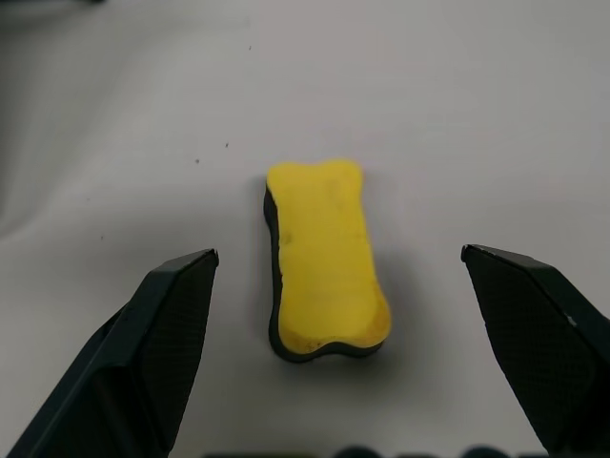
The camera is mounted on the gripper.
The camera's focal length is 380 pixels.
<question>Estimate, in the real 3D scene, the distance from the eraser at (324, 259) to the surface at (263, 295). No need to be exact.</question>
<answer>That's roughly 3 cm.</answer>
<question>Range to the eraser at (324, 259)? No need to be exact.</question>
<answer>Around 12 cm.</answer>
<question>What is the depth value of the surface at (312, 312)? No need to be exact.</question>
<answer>11 cm, roughly.</answer>
